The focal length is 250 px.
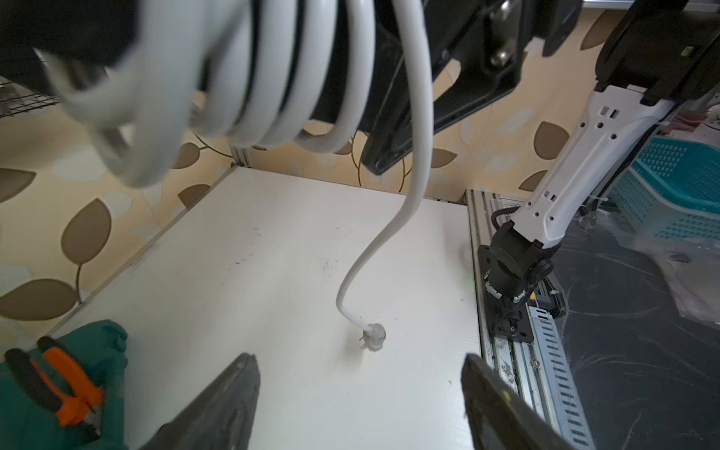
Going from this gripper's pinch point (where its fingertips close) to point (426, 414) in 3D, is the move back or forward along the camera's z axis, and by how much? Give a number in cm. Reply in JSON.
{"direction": "forward", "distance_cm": 25.7}

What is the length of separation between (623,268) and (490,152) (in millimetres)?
362

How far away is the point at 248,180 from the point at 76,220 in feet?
1.180

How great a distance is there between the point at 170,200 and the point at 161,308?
0.935 ft

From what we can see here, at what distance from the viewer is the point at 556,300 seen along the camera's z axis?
18.69 inches

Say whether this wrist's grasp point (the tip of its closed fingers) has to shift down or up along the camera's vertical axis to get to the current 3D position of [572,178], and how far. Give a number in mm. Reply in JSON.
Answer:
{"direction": "up", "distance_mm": 105}

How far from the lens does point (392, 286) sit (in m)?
0.497

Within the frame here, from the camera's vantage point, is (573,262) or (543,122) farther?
(543,122)

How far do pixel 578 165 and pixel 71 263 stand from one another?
2.700ft

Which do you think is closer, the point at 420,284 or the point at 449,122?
the point at 449,122

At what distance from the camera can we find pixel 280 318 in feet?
1.461

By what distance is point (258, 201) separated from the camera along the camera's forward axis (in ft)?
2.216

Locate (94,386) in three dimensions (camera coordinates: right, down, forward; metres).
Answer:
(-0.356, 0.205, 0.338)

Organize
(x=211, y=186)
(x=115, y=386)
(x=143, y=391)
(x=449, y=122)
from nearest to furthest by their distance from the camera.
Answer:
(x=449, y=122), (x=115, y=386), (x=143, y=391), (x=211, y=186)

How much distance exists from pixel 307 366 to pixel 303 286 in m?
0.140

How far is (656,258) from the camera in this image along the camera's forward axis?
1.766 feet

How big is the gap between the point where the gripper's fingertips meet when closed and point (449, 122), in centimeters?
11.1

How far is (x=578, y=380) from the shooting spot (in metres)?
0.381

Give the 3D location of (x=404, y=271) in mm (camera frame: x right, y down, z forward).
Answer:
(94, 93, 523)

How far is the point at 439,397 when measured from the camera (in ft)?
1.201

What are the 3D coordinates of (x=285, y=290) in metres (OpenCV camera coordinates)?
(-0.142, 0.120, 0.487)

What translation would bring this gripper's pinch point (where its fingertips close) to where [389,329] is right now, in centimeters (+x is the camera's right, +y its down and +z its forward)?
(5.3, 12.1, 34.2)

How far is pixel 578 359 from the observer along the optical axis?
0.401m

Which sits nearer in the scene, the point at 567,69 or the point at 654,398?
the point at 654,398

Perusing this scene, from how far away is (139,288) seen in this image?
0.483 m

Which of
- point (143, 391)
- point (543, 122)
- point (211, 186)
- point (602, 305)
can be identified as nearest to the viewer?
point (143, 391)

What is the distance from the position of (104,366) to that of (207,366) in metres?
0.129
